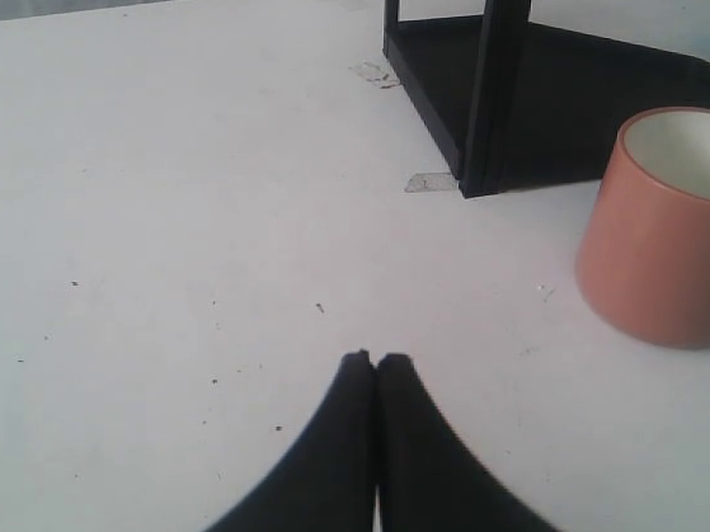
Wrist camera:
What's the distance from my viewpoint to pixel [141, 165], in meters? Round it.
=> 0.42 meters or so.
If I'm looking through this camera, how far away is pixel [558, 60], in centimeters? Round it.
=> Around 51 centimeters.
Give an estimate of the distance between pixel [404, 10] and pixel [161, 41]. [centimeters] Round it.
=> Around 24 centimeters, point to point.
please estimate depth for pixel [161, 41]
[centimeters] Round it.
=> Roughly 58 centimeters.
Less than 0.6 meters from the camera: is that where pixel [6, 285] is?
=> yes
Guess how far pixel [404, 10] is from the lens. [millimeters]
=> About 624 millimeters.
